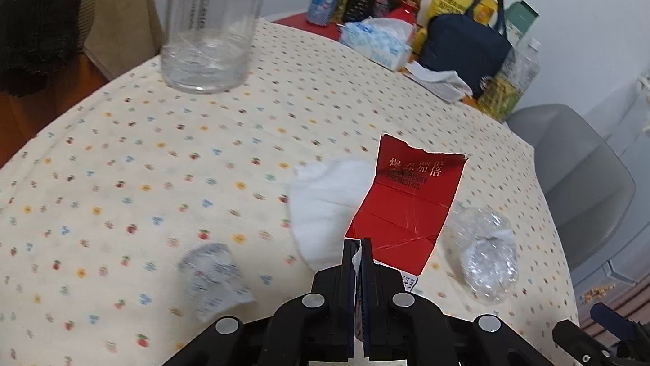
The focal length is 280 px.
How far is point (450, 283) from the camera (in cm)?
21.9
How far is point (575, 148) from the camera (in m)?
0.613
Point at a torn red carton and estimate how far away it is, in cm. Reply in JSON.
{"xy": [403, 212], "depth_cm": 13.8}
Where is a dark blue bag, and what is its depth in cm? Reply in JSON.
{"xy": [463, 45], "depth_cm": 59.5}
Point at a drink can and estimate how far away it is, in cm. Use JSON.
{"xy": [323, 5], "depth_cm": 58.6}
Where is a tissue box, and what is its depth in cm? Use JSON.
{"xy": [380, 43], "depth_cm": 50.9}
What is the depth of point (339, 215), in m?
0.208
